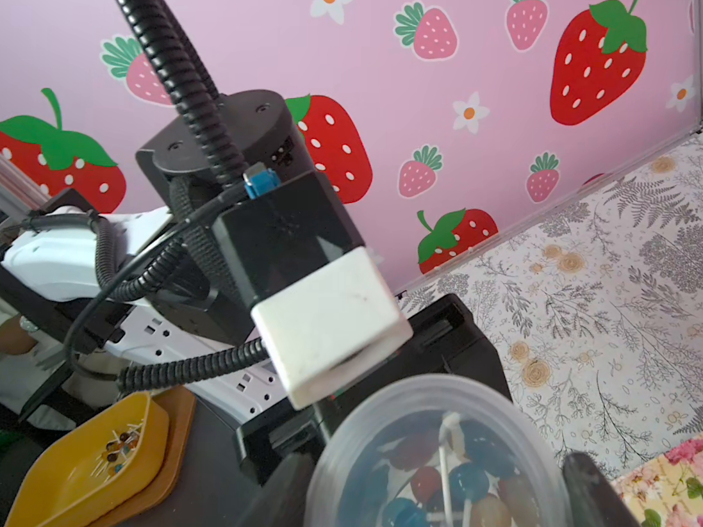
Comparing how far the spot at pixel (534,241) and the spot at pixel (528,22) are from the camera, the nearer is the spot at pixel (528,22).
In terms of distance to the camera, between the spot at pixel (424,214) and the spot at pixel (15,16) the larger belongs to the spot at pixel (424,214).
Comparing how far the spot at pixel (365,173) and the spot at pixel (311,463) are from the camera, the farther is the spot at pixel (365,173).
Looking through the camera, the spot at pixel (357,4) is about 0.57 meters away.
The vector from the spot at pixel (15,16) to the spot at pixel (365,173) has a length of 0.45 meters.
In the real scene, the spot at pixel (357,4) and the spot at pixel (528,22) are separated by 0.25 meters, point to point.
